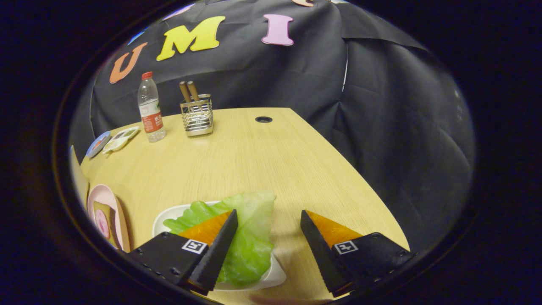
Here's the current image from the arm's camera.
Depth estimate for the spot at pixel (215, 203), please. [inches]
6.1 in

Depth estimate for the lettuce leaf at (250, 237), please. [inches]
4.9 in

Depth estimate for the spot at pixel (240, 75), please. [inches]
21.4 in

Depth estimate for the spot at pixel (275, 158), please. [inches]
10.7 in

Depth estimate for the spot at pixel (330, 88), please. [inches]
25.7 in

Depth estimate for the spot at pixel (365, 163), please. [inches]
23.5 in

